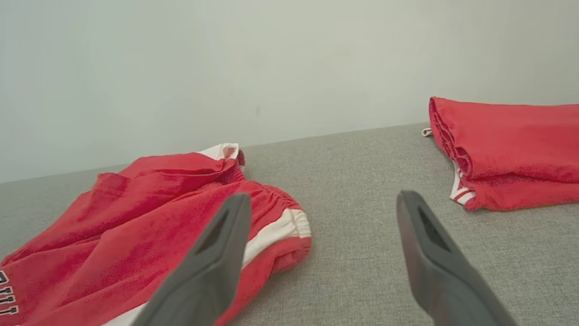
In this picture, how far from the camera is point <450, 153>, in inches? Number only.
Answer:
13.0
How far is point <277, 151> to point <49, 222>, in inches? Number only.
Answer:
9.6
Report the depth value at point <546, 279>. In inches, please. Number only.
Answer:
7.9
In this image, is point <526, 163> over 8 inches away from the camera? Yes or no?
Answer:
yes
